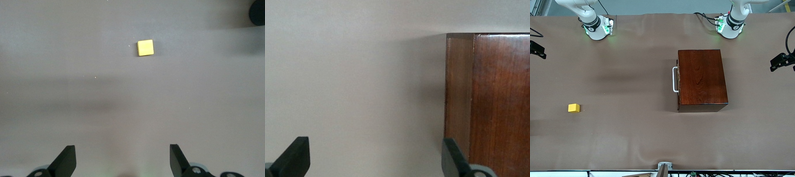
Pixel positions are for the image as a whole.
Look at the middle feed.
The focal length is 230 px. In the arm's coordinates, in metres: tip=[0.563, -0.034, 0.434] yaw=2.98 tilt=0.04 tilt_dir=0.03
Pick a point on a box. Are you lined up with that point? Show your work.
Box: at (510, 109)
Spot straight below the gripper: (392, 72)
Offset right in the image ≈ 0.211 m
Offset up in the image ≈ -0.039 m
Image right, in the arm's axes = (cos(yaw), sin(yaw)) = (cos(2.98), sin(2.98)) = (-0.987, 0.161)
Image up, in the arm's axes = (-sin(yaw), cos(yaw)) = (-0.161, -0.987)
Move = offset right * image right + offset up * image up = 0.211 * (-0.987, 0.161) + (-0.039) * (-0.161, -0.987) = (-0.202, 0.072) m
New position = tip + move = (0.563, -0.034) + (-0.202, 0.072) = (0.361, 0.038) m
Length of the move = sqrt((-0.202)^2 + 0.072^2) = 0.214 m
Lined up (within 0.02 m)? 0.214 >= 0.02, so no
